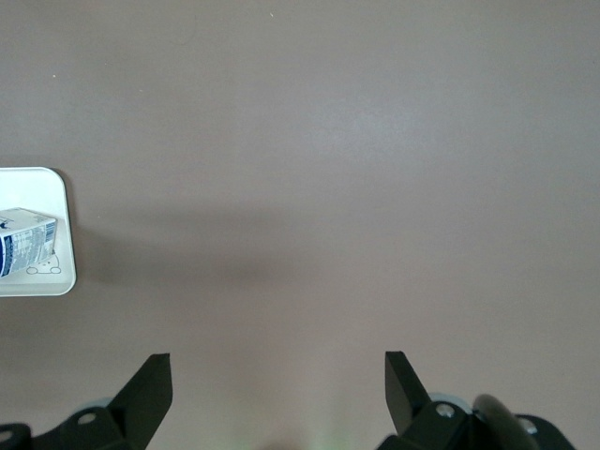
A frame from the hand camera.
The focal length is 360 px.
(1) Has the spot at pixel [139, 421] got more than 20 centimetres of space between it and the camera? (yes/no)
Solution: no
